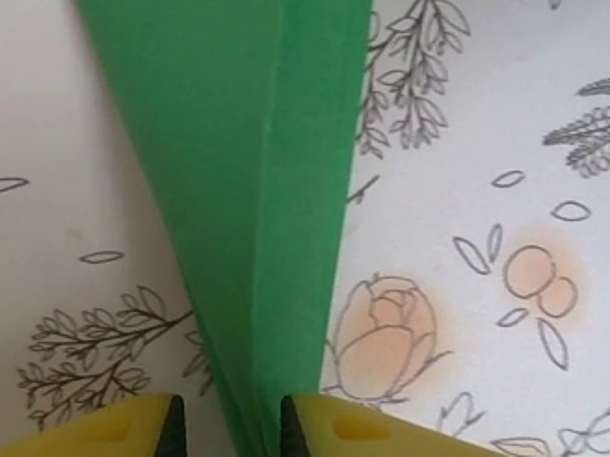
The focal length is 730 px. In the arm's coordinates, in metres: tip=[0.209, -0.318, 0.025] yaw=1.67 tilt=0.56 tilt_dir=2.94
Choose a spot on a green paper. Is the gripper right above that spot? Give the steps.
Green paper: pixel (224, 2)
Spot straight below the gripper: (223, 411)
Gap right in the image ≈ 0.000 m
Gap up in the image ≈ 0.056 m
Image right, in the arm's axes = (cos(yaw), sin(yaw)) = (cos(1.67), sin(1.67)) = (-0.099, 0.995)
Image up, in the arm's axes = (-sin(yaw), cos(yaw)) = (-0.995, -0.099)
Move = gap right · image right + gap up · image up = 0.000 · (-0.099, 0.995) + 0.056 · (-0.995, -0.099) = (-0.056, -0.006) m
New position = tip + move = (0.209, -0.318) + (-0.056, -0.006) = (0.153, -0.324) m
Distance to move = √((-0.056)² + (-0.006)²) = 0.056 m
Lined up (within 0.02 m)? 0.056 ≥ 0.02, so no
